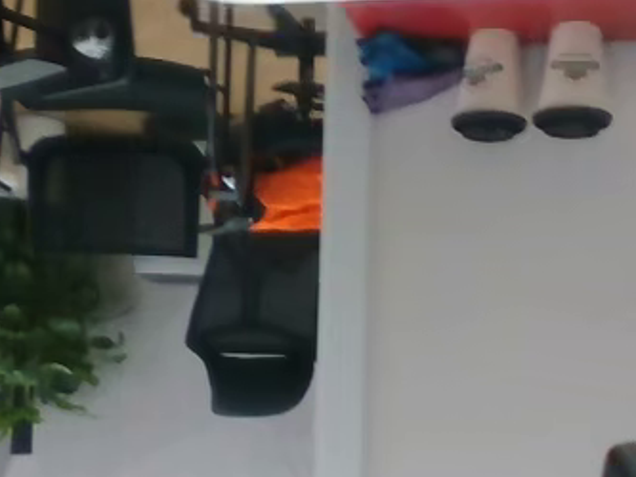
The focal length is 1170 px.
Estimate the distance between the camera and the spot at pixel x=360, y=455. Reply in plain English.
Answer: Roughly 1.63 m from the viewpoint.
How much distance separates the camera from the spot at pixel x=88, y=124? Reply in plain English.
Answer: About 3.27 m.
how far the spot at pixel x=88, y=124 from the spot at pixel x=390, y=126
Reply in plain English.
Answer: Looks like 1.80 m.
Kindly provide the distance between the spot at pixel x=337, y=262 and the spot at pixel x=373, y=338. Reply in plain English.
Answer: Just about 0.12 m.
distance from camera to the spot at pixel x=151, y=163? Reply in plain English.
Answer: The camera is 3.18 m from the spot at pixel x=151, y=163.
